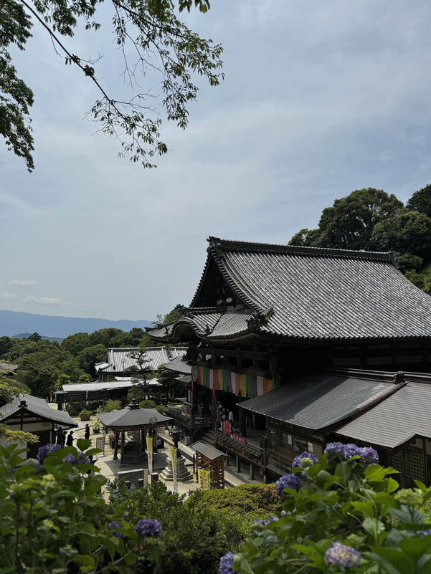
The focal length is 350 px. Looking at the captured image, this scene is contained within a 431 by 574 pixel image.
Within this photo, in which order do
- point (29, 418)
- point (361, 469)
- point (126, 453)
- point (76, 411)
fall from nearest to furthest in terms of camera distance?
point (361, 469)
point (29, 418)
point (126, 453)
point (76, 411)

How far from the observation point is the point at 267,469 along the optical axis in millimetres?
11220

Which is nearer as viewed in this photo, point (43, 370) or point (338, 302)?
point (338, 302)

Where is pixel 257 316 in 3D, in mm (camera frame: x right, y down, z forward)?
(1290, 901, 10772)

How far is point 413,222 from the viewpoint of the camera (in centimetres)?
4354

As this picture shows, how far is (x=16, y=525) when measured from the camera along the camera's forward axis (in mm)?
1712

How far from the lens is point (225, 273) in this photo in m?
15.6

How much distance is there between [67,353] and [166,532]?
66.6 meters

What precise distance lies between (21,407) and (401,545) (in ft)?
48.8

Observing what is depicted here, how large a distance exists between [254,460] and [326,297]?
7.40 m

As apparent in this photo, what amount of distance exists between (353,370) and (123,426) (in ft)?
31.0

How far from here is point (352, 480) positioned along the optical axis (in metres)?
2.20

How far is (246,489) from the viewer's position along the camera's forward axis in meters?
7.96

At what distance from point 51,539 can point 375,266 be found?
2062cm

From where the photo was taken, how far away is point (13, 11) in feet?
22.4

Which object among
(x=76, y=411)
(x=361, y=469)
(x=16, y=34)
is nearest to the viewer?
(x=361, y=469)

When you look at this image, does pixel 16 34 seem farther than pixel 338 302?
No

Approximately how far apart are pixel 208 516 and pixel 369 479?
8.40 feet

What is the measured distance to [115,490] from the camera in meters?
3.46

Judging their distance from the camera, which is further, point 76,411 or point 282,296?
point 76,411

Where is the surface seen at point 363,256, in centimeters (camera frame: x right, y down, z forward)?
(847, -175, 2028)

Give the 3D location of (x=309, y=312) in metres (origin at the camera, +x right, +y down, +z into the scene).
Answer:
(3.63, 1.00, 13.68)

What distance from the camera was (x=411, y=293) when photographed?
1756 cm
